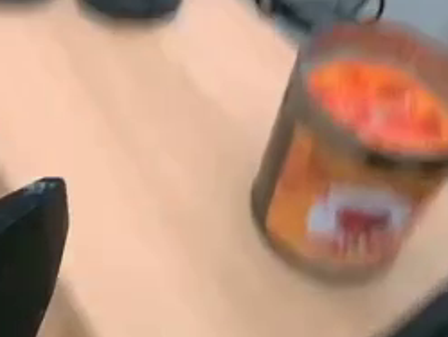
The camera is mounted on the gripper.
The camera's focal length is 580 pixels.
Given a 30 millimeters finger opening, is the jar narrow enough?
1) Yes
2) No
2)
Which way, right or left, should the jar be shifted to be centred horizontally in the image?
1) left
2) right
1)
